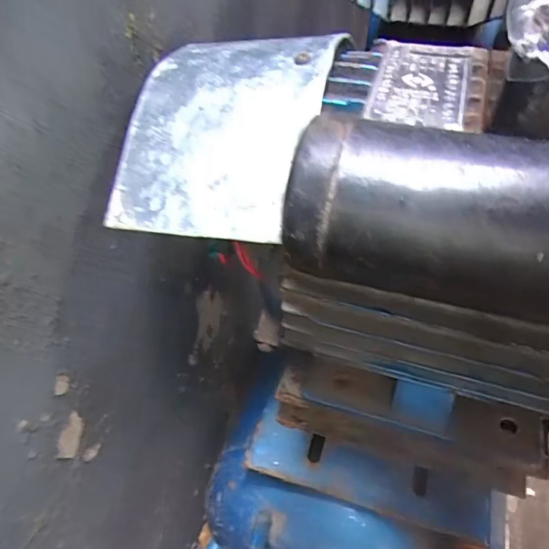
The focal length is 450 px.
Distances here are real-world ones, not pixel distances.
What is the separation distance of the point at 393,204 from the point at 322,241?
0.026m

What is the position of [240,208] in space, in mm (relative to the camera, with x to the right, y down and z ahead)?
(-14, -28, 188)

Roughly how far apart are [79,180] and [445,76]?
6.99 inches

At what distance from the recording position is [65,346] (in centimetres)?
23.3

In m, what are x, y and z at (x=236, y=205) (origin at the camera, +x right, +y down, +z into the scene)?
(-0.016, -0.029, 0.189)

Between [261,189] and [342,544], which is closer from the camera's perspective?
[261,189]

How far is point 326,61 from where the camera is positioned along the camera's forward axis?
0.206 metres

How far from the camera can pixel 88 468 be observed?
0.283m

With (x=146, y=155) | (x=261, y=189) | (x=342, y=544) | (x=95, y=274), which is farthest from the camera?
(x=342, y=544)

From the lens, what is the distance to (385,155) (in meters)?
0.143

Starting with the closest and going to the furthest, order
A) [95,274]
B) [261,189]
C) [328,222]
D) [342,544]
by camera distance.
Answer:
1. [328,222]
2. [261,189]
3. [95,274]
4. [342,544]

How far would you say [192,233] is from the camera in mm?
192

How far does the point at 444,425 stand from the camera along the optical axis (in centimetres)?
26.4

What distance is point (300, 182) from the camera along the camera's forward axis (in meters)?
0.135

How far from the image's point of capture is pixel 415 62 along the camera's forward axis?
21.3 centimetres

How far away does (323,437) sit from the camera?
31.2 centimetres

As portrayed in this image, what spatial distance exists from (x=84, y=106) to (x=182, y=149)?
0.050 meters

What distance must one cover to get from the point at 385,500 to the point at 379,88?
0.244 m

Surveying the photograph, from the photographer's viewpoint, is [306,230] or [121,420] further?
[121,420]

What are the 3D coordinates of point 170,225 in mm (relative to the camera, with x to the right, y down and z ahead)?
(-45, -21, 195)

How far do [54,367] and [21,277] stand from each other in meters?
0.058

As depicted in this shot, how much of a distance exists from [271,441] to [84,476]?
12.2 centimetres

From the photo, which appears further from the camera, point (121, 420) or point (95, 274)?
point (121, 420)
